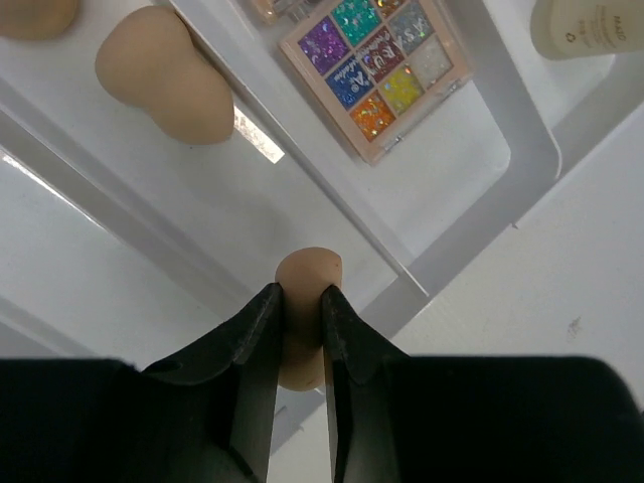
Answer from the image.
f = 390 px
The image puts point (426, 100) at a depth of 7.5 inches.
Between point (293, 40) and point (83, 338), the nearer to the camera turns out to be point (293, 40).
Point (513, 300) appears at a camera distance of 11.2 inches.
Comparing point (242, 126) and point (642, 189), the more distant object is point (642, 189).
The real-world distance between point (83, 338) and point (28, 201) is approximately 2.8 inches.
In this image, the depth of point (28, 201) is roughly 6.8 inches.
